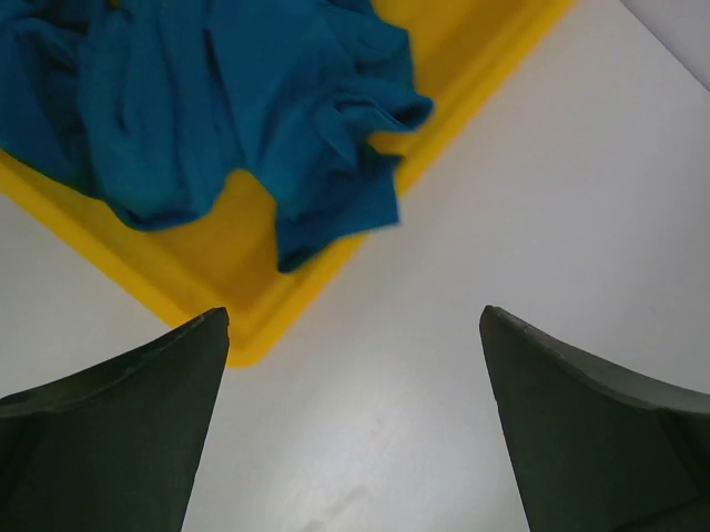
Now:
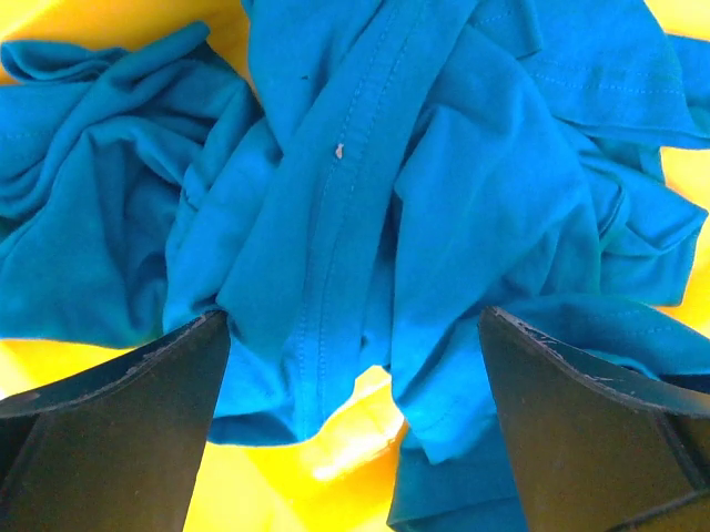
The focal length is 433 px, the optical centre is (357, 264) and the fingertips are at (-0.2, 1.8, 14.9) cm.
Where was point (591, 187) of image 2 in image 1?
[326, 20]
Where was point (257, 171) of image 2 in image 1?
[121, 27]
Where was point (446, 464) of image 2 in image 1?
[301, 219]
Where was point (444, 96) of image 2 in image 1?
out of view
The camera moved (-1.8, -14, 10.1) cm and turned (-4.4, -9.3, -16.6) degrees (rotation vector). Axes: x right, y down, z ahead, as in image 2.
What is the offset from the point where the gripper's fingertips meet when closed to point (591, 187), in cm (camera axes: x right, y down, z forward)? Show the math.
Same point in image 1: (326, 20)
Lens distortion: small
Corrected for the turn = (326, 20) rotated by (4.4, 9.3, 16.6) degrees = (476, -18)
Disparity in y = -18 - 187 = -205 px
Pixels from centre = -18 - 264 = -282 px
Depth = (focal length × move down - pixels from centre × move ahead) / disparity = (433 × (-14) - (-282) × 10.1) / (-205) = (-6062 - (-2848.2)) / (-205) = -3213.8 / (-205) = 15.7 cm
Right of the camera = (x - centre x) × depth / focal length = (591 - 357) × 15.7 / 433 = 8.5 cm
Down from the camera = (y - centre y) × depth / focal length = (187 - 264) × 15.7 / 433 = -2.8 cm
Offset = (right, down, depth) - fingertips = (8.5, -2.8, 15.7) - (-0.2, 1.8, 14.9) = (8.7, -4.6, 0.8) cm
If I closed now, would that point be between the fingertips? no
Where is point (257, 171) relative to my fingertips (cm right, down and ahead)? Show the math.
Same point in image 1: (121, 27)
Lens distortion: small
Corrected for the turn = (121, 27) rotated by (4.4, 9.3, 16.6) degrees = (274, -50)
Disparity in y = -50 - 171 = -221 px
Pixels from centre = -50 - 264 = -314 px
Depth = (focal length × move down - pixels from centre × move ahead) / disparity = (433 × (-14) - (-314) × 10.1) / (-221) = (-6062 - (-3171.4)) / (-221) = -2890.6 / (-221) = 13.1 cm
Right of the camera = (x - centre x) × depth / focal length = (257 - 357) × 13.1 / 433 = -3.0 cm
Down from the camera = (y - centre y) × depth / focal length = (171 - 264) × 13.1 / 433 = -2.8 cm
Offset = (right, down, depth) - fingertips = (-3.0, -2.8, 13.1) - (-0.2, 1.8, 14.9) = (-2.8, -4.6, -1.8) cm
If I closed now, would that point be between the fingertips? no
